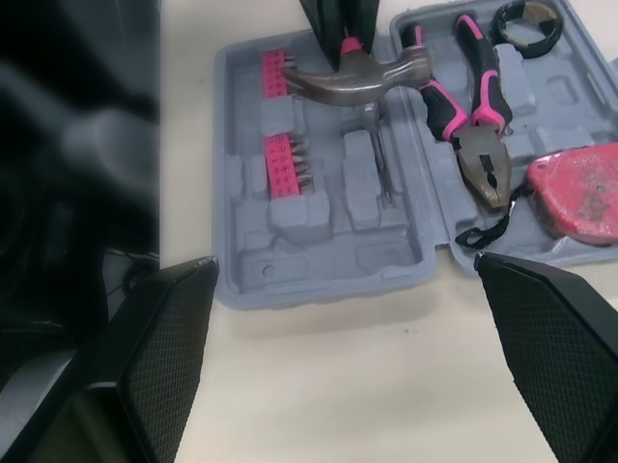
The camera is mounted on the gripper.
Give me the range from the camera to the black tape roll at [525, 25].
10.4 in
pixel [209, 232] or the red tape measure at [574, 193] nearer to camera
The red tape measure at [574, 193]
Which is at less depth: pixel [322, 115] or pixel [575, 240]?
Pixel [575, 240]
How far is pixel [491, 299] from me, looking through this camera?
3.7 in
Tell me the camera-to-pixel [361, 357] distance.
7.6 in
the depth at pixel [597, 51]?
9.2 in
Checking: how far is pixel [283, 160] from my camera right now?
9.2 in
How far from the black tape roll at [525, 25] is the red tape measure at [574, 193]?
5.6 in
